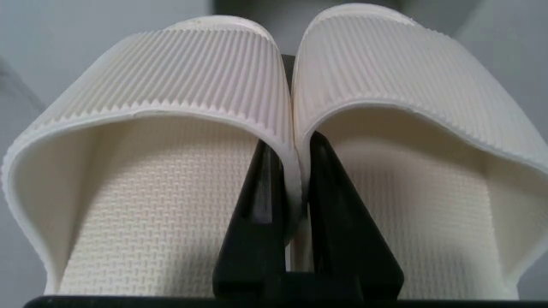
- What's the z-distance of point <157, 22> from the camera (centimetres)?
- 16.4 centimeters
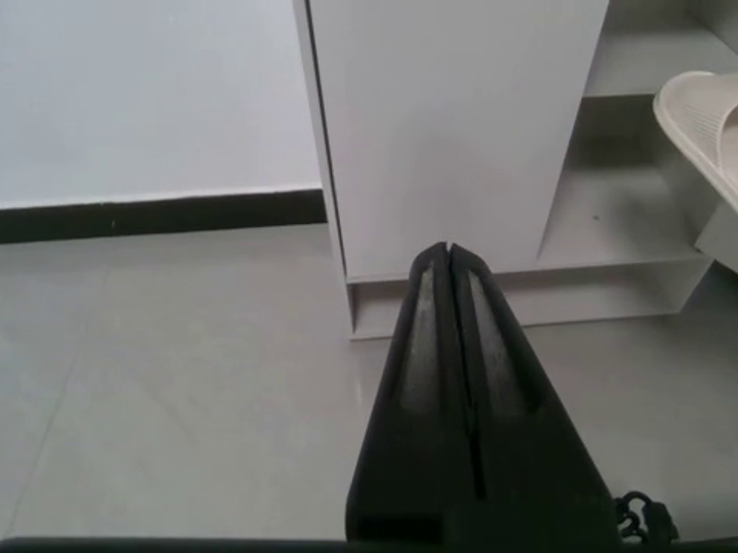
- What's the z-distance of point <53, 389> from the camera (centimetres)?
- 62.3 centimeters
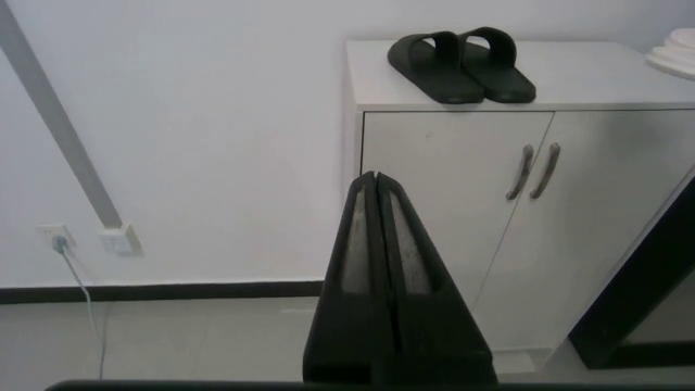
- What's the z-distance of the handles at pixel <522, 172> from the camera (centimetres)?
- 43.4 centimeters
